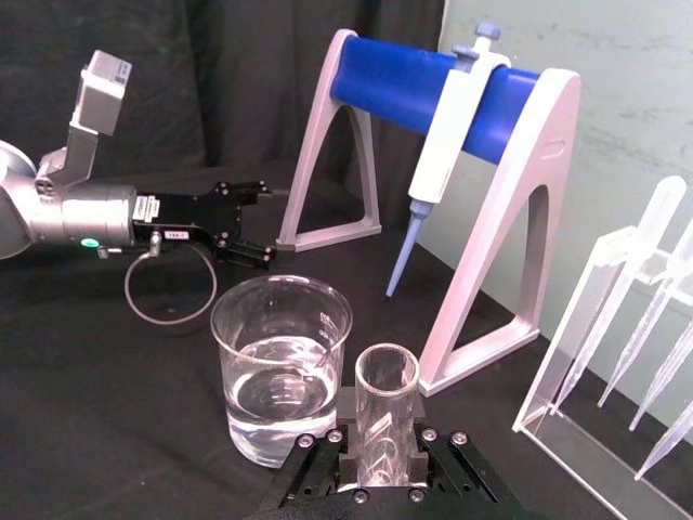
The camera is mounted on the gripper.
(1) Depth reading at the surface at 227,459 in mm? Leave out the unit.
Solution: 323
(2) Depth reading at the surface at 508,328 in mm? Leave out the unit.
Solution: 462
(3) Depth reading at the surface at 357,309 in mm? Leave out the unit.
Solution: 503
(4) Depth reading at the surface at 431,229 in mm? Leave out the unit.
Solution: 1071
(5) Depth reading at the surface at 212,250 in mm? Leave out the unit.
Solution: 407
